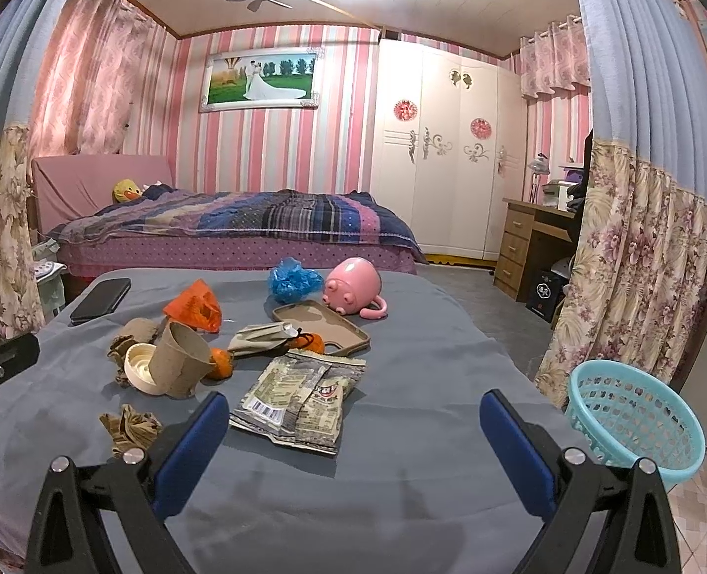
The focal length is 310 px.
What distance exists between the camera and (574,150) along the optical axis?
188.7cm

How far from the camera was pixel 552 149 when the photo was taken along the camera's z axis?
217.1 centimetres

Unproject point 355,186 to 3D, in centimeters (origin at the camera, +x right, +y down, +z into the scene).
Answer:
(2.7, -108.3, 316.4)

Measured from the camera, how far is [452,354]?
363mm

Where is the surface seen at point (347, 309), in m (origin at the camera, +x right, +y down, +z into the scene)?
(-0.009, 0.032, 0.443)

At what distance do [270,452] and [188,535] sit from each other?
9.8 cm

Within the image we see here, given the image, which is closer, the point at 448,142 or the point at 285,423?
the point at 285,423

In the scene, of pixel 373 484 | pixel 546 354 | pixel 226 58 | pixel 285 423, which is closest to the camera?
pixel 373 484

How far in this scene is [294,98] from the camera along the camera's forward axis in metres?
2.762

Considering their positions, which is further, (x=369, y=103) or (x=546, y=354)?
(x=369, y=103)

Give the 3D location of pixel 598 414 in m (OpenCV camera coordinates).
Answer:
(0.400, 0.199, 0.342)

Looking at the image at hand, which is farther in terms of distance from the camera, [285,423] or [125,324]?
[125,324]

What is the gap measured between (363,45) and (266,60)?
1074 mm

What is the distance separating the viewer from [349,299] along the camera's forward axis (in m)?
0.431

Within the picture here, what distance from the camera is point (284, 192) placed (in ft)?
9.217

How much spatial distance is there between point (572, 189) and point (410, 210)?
1.486 metres

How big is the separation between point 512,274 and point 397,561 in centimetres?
234.4

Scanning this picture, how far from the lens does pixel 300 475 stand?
0.191 meters

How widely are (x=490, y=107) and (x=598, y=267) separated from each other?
249.0cm

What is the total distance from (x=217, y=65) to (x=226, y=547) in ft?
12.709

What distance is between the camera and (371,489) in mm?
184

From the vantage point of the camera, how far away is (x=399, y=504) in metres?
0.172

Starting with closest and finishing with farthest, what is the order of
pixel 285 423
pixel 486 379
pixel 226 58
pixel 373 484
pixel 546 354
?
pixel 373 484 → pixel 285 423 → pixel 486 379 → pixel 546 354 → pixel 226 58
